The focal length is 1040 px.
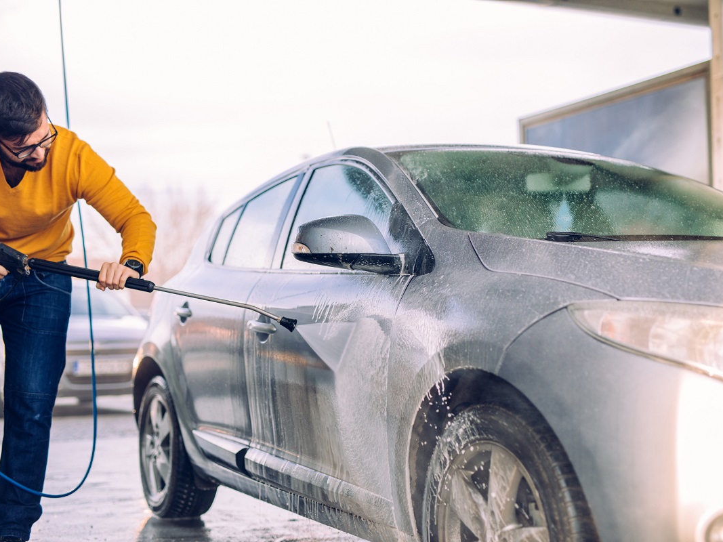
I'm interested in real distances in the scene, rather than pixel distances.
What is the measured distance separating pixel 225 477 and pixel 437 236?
171 cm

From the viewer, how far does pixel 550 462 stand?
2.35m

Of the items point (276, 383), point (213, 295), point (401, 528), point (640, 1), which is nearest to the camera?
point (401, 528)

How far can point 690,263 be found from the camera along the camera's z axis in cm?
243

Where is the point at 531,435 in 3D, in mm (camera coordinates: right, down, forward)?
(394, 382, 2407)

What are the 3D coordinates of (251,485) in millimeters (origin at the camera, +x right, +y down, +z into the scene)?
(-427, 830, 4031)

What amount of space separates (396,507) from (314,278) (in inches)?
38.3

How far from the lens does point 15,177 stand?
393 cm

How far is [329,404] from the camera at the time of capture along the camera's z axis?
3.36 meters

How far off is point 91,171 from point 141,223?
276mm

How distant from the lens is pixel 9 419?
4.09 metres

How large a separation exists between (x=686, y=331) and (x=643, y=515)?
0.40 metres

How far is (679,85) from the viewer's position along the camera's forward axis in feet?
27.4

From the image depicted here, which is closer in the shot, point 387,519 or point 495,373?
point 495,373

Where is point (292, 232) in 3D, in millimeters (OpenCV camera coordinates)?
(-273, -151, 4108)

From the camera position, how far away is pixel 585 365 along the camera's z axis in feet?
7.52

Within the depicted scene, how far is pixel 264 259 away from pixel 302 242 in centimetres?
108

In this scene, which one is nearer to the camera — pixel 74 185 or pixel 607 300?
pixel 607 300

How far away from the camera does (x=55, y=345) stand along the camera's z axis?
4.13 meters

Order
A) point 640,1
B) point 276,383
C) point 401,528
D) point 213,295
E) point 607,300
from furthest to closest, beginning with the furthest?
point 640,1, point 213,295, point 276,383, point 401,528, point 607,300

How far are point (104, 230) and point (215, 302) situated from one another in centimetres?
5449

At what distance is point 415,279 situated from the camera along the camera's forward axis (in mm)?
3108

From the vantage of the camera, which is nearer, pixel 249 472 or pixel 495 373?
pixel 495 373
